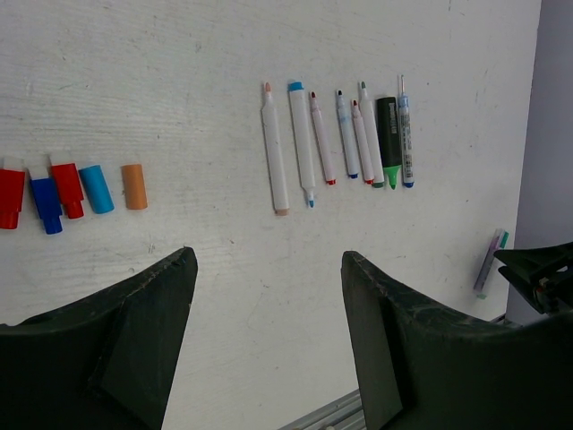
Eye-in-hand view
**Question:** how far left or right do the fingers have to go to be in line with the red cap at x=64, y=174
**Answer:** left 124 millimetres

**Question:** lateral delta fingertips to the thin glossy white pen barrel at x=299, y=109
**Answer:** right 21 millimetres

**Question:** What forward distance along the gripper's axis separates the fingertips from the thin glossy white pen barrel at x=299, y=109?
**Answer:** 185 millimetres

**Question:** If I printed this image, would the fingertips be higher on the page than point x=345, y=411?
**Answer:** yes

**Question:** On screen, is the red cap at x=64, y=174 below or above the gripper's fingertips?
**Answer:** above

